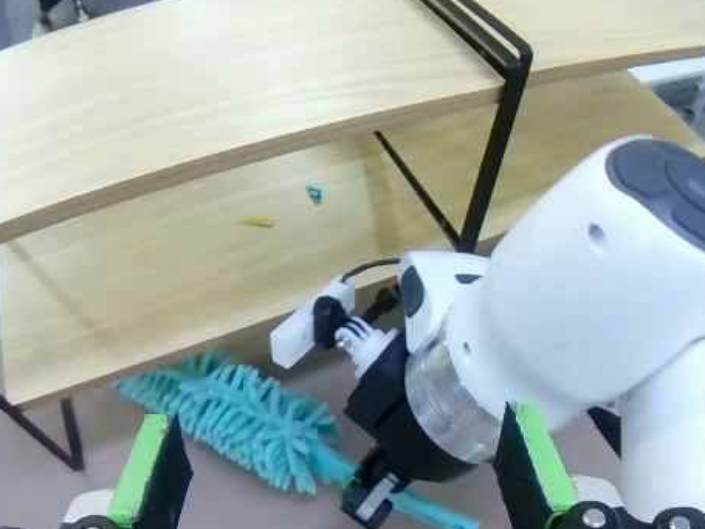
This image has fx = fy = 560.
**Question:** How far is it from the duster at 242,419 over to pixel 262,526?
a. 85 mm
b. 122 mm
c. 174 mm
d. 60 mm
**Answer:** b

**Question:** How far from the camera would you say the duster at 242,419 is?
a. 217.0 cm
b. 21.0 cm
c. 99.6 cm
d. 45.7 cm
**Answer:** d

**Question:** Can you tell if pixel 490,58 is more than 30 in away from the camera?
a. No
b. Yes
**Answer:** a

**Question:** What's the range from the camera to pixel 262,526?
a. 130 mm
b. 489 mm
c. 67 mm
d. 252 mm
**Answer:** b

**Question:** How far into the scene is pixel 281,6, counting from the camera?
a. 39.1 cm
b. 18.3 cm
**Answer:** a

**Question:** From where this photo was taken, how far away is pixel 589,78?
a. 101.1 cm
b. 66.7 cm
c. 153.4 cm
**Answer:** b

